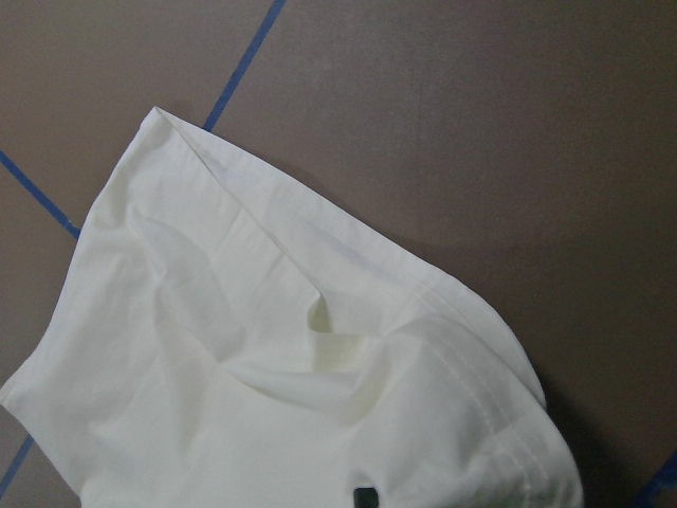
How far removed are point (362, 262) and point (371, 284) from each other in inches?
0.62

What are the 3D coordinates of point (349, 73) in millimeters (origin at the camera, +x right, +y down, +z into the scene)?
(7, -132, 361)

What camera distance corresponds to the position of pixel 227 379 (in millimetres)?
344

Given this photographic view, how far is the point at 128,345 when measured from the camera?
401mm

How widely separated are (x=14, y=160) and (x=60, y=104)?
85 mm

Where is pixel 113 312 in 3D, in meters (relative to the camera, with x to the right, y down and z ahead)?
(-0.189, 0.050, 0.409)

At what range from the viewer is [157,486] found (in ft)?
1.115

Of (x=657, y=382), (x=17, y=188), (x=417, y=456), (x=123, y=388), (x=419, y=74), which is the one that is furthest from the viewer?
(x=17, y=188)

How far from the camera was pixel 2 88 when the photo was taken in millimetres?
542

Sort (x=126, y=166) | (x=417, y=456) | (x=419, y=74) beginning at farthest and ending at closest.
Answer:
(x=126, y=166) → (x=419, y=74) → (x=417, y=456)

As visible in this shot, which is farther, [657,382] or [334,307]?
[334,307]

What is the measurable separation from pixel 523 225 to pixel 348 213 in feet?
0.386

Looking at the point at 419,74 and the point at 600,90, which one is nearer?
the point at 600,90

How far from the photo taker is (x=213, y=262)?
37.2cm

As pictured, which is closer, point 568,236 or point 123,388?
point 568,236

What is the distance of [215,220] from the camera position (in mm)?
380

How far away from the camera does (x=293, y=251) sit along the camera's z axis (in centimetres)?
34.7

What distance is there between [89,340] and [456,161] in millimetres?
333

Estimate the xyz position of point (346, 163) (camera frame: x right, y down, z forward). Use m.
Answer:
(0.005, -0.064, 0.355)

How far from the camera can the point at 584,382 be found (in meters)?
0.278

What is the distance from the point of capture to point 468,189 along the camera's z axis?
12.46 inches

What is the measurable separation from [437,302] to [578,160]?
119 mm

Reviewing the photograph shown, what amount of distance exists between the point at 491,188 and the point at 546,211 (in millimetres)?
36
